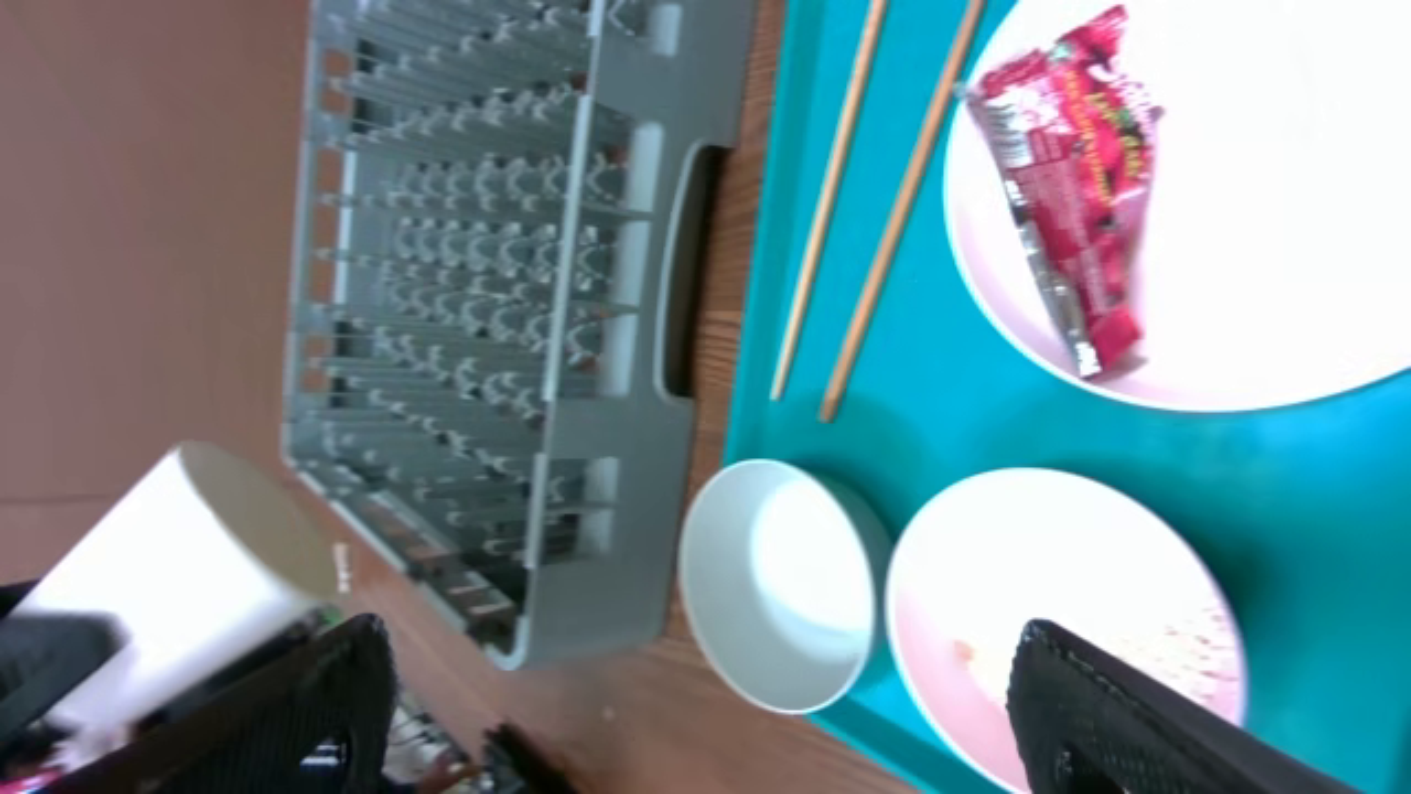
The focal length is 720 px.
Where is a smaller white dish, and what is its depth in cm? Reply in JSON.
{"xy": [785, 543], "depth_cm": 38.8}
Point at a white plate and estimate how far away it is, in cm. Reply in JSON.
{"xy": [1271, 267], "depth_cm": 24.1}
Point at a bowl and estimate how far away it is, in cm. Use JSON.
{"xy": [1030, 543], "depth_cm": 29.0}
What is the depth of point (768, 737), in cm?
40.9
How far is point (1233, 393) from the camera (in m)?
0.24
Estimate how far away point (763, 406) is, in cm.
40.5
